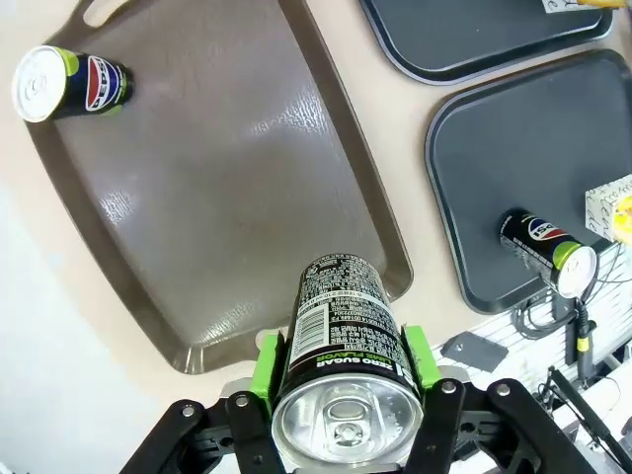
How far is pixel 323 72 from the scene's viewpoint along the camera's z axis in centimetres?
28.9

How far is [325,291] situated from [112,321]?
0.339m

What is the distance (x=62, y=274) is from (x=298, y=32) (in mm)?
364

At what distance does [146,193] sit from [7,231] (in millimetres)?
214

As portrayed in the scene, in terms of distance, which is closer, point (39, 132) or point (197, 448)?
point (197, 448)

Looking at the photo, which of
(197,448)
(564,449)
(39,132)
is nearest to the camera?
(564,449)

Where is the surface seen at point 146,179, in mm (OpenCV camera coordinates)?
(-162, -60, 314)

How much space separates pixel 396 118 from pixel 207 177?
0.183 meters

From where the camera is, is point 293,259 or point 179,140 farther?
point 293,259

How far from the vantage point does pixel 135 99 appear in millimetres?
283

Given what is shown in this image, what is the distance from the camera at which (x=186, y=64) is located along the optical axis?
27.7 cm

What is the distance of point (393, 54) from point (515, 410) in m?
0.298

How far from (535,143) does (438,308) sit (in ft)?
0.724

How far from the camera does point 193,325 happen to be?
1.250 ft

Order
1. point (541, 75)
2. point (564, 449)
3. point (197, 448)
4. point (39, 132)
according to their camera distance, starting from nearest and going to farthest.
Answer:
point (564, 449)
point (197, 448)
point (39, 132)
point (541, 75)

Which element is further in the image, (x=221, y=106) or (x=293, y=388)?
(x=221, y=106)

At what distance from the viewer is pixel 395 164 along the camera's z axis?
33.1 cm

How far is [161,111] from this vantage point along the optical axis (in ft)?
0.952

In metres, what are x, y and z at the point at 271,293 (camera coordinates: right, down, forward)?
(-0.047, 0.055, 0.371)

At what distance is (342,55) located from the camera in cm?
28.9

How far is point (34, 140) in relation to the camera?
0.263 meters

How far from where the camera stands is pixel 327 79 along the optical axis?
29.0 cm

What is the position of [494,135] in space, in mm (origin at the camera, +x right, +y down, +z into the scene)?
(182, -108, 325)
